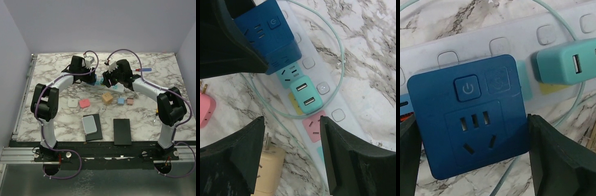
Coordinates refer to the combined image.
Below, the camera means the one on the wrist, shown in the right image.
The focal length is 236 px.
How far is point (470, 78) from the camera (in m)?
0.124
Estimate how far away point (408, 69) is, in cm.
17.3
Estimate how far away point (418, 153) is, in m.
0.126
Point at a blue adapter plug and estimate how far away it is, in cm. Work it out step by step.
Pixel: (469, 94)
Endpoints: (420, 129), (522, 104)
Size in the image = sqrt((522 - 420)**2 + (129 - 104)**2) = 105 px
Actual size ~ 5.7 cm
Distance = focal length * actual size / size in the image = 236 * 5.7 / 105 = 12.8 cm
